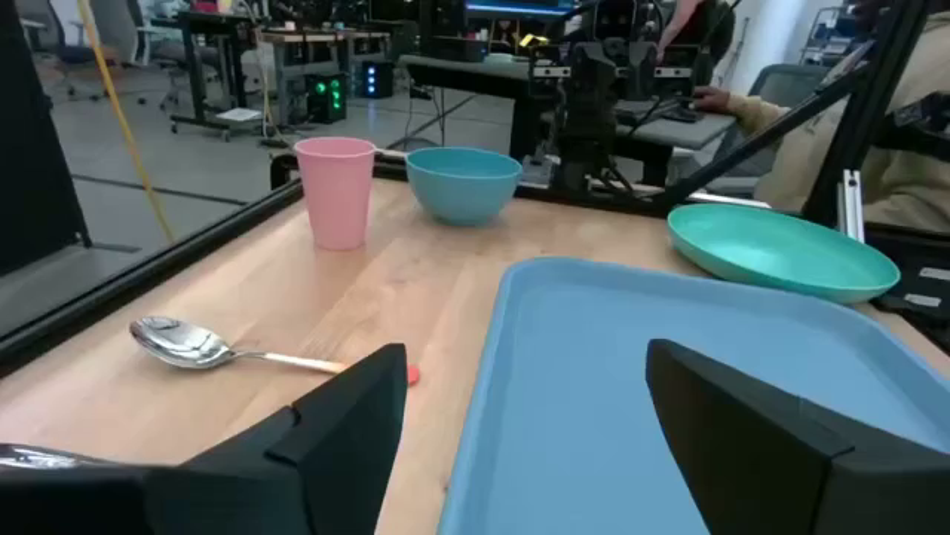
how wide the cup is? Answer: 66 mm
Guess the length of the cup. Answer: 125 mm
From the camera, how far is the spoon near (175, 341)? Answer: 337 mm
